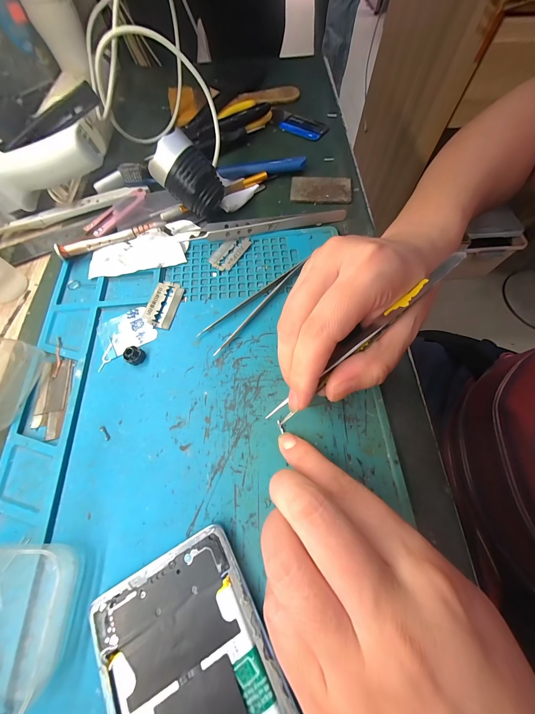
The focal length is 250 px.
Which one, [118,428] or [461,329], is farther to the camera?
[461,329]

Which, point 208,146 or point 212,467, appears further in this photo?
point 208,146

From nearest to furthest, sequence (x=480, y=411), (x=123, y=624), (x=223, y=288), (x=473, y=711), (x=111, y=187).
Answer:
(x=473, y=711)
(x=123, y=624)
(x=223, y=288)
(x=111, y=187)
(x=480, y=411)

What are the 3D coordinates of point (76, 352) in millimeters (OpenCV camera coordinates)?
(-143, -3, 184)

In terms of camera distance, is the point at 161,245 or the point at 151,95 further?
the point at 151,95

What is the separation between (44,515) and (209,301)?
0.171 m

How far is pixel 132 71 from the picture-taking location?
35.0 cm

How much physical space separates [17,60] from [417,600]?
1.955 feet

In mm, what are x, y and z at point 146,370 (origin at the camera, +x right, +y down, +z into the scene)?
(-89, 10, 180)

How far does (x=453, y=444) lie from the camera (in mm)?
318

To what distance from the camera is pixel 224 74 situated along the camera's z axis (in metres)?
0.344

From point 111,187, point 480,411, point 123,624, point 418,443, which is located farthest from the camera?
point 480,411

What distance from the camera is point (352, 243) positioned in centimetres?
12.8

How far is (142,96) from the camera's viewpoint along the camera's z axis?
33.7 centimetres

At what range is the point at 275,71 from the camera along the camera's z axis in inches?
14.30

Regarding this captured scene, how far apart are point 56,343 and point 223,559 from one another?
7.49 inches

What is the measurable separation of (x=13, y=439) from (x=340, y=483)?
8.05 inches

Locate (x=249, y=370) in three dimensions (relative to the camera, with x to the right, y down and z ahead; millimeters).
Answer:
(-13, 10, 178)

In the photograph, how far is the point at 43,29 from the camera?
0.290 meters

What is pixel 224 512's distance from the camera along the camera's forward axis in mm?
144

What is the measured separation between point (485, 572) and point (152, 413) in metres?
0.396

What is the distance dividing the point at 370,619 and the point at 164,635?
0.101 m

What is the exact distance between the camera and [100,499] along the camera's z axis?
0.150 metres
